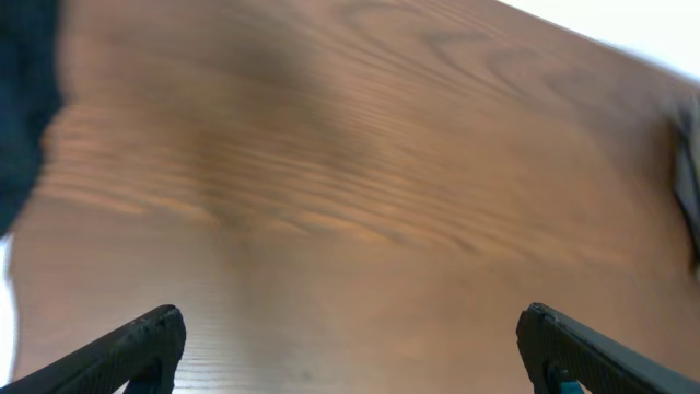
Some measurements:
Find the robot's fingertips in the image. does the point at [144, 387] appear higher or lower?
lower
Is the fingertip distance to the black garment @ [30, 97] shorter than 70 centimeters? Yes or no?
yes
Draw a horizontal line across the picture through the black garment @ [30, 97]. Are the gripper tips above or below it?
below
